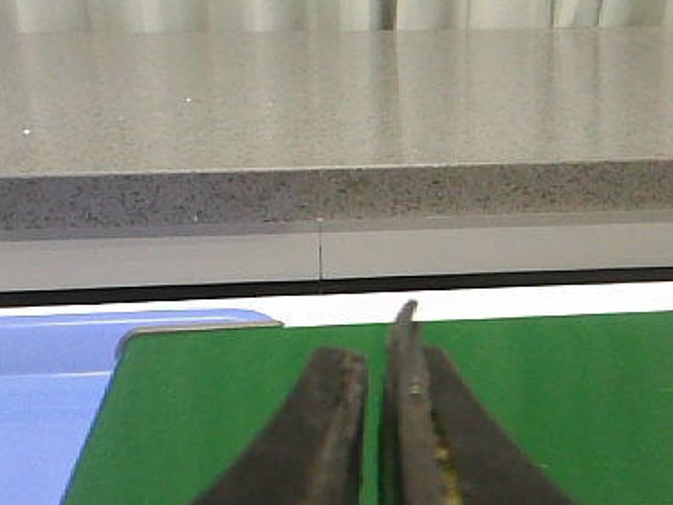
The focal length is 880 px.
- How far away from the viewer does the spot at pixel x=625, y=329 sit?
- 16.9 in
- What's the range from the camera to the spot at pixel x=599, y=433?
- 13.9 in
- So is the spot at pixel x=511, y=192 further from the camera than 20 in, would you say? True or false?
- true
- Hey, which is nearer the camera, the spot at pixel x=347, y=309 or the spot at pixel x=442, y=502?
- the spot at pixel x=442, y=502
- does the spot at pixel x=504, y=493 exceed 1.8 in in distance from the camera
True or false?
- true
